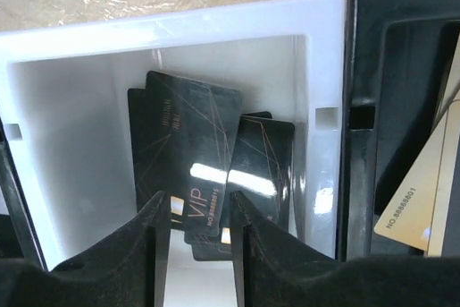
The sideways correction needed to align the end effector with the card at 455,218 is 5 in to the right.
